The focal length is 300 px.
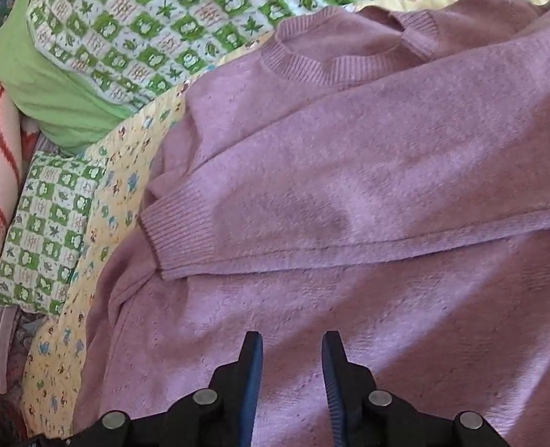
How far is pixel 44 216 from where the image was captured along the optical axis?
0.492 meters

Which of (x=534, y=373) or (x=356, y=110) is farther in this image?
(x=356, y=110)

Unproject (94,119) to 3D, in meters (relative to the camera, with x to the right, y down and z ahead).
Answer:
(-0.374, -0.228, 0.527)

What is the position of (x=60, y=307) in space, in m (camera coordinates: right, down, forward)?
(-0.443, 0.155, 0.491)

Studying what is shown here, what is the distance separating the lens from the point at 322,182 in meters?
0.224

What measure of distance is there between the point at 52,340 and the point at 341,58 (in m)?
0.686

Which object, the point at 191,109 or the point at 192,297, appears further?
the point at 191,109

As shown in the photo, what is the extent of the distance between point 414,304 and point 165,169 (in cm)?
27.9

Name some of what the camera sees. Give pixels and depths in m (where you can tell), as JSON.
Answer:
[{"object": "green pillow", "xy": [47, 85]}, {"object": "green-and-white checked quilt", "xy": [205, 1]}, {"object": "pink knit sweater", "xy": [393, 213], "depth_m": 0.193}]

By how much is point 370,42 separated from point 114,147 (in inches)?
19.44

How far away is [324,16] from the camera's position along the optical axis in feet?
0.872

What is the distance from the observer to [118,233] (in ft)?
1.422

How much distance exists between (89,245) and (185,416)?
0.540 meters

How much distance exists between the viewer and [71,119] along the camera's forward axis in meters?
0.523

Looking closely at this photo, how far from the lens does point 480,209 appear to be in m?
0.155

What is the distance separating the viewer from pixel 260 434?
16.7 centimetres

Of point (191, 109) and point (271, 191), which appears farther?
point (191, 109)

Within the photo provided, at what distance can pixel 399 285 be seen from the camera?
0.171 metres
